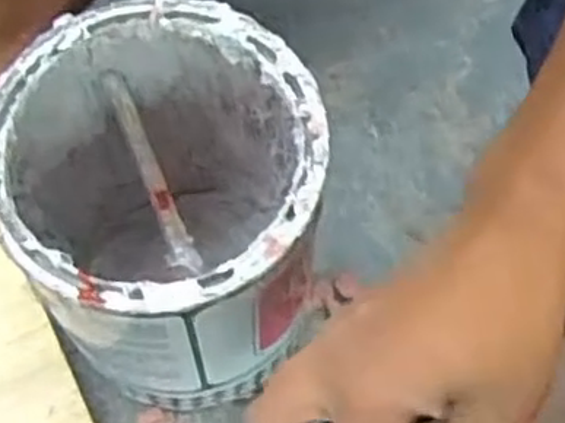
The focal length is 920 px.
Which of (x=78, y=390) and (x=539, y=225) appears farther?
(x=78, y=390)

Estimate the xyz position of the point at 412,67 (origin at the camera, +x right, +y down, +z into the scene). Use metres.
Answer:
(0.096, -0.107, 0.706)

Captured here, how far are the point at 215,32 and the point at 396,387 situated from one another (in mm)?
212

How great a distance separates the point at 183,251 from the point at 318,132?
144mm

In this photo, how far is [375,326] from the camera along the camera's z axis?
347 millimetres

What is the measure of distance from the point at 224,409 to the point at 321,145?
228 millimetres

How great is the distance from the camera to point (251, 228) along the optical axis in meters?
0.618

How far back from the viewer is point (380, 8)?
2.406ft

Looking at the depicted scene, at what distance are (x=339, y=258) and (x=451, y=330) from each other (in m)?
0.295

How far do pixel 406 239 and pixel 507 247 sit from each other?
12.06 inches

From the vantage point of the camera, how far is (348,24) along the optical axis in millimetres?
722

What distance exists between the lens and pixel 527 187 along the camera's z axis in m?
0.341

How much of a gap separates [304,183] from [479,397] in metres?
0.135

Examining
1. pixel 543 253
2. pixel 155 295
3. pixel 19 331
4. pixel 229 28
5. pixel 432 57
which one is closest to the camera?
pixel 543 253

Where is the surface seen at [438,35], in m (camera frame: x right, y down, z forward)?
(0.118, -0.133, 0.720)

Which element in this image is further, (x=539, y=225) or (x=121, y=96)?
(x=121, y=96)

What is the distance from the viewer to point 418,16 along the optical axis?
72.9 cm

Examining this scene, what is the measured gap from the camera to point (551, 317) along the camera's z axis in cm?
33.6

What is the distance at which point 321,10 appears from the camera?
72.7 centimetres

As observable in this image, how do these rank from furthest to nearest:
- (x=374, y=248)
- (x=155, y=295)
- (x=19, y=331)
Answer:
(x=374, y=248) > (x=19, y=331) > (x=155, y=295)

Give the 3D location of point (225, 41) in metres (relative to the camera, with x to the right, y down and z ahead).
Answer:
(-0.029, -0.085, 0.465)

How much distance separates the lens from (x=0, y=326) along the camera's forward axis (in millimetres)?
571

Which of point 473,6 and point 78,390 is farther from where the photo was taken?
point 473,6
